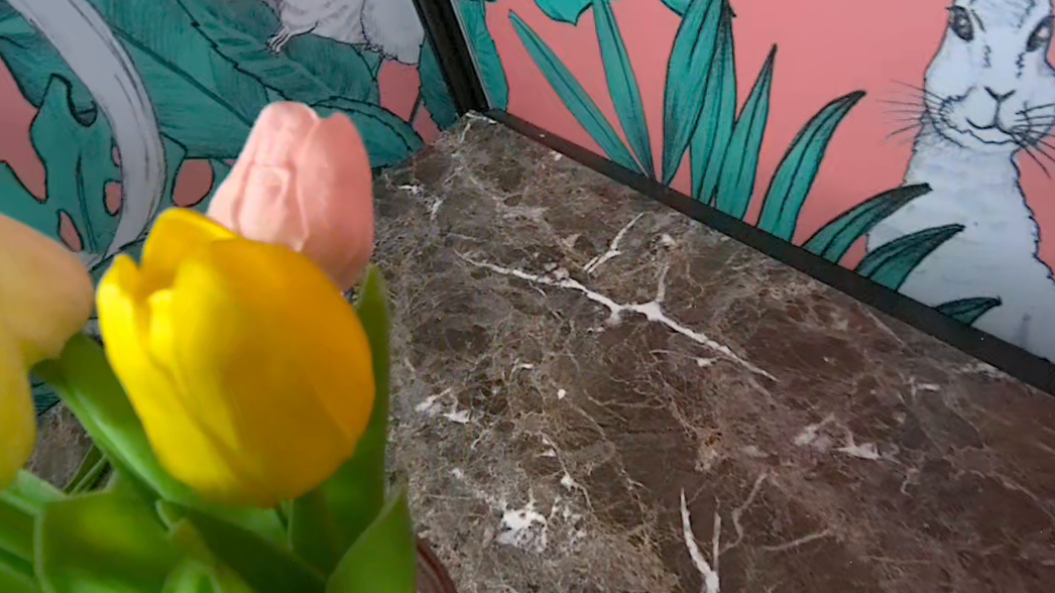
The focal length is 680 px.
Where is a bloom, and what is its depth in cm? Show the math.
Position in the image: (292, 196)
Endpoints: (243, 149), (373, 217)
Size in pixels = √((373 - 243)² + (217 - 149)²) = 147 px
Actual size ≈ 3.4 cm
Depth = focal length × actual size / size in pixels = 680 × 3.4 / 147 = 15.7 cm
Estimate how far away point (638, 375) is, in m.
0.442
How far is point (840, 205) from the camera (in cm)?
46.1
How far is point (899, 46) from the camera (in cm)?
36.6
